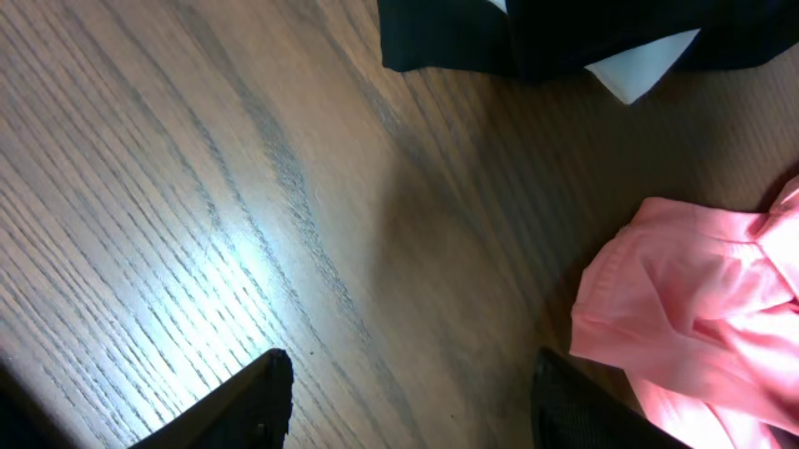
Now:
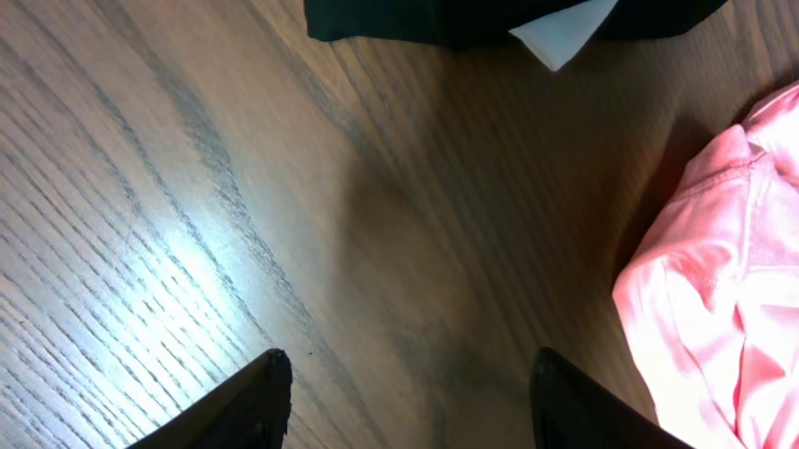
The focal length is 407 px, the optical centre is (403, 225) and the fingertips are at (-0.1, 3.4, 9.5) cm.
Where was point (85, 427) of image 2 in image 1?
[157, 423]
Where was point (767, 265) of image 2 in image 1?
out of view
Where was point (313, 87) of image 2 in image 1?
[384, 114]
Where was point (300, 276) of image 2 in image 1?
[361, 293]
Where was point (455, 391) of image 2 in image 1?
[507, 418]
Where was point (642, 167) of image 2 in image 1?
[710, 196]
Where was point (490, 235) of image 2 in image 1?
[549, 260]
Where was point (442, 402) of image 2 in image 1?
[493, 428]
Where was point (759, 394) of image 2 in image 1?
out of view
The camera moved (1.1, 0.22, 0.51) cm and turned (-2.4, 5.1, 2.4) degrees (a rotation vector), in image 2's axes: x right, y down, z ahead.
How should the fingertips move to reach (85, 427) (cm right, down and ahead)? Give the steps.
Match in image 1: (157, 423)
Lens distortion: small
With the camera's turn undone = (157, 423) rotated by (2.4, -5.1, -2.4) degrees = (119, 424)
Shift in x = 119 - 85 = 34 px
Pixels from centre = 119 - 403 = -284 px
Depth = (focal length * move right - pixels from centre * move ahead) / shift = (407 * 1.1 - (-284) * 0.51) / 34 = (447.7 - (-144.84)) / 34 = 592.54 / 34 = 17.4 cm
Right of the camera ~ -13.8 cm
Down from the camera ~ 8.8 cm
From the fingertips = (right, down, depth) - fingertips = (-13.8, 8.8, 17.4) - (-0.1, 3.4, 9.5) = (-13.7, 5.4, 7.9) cm
Would closing now pinch that exact spot? no
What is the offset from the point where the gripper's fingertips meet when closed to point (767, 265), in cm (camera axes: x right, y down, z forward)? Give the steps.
Match in image 1: out of view, so can't triangulate
Estimated depth ~ 18.8 cm
Right of the camera ~ 17.1 cm
Down from the camera ~ 1.9 cm
From the fingertips = (right, down, depth) - fingertips = (17.1, 1.9, 18.8) - (-0.1, 3.4, 9.5) = (17.2, -1.5, 9.3) cm
Would closing now pinch that exact spot? no
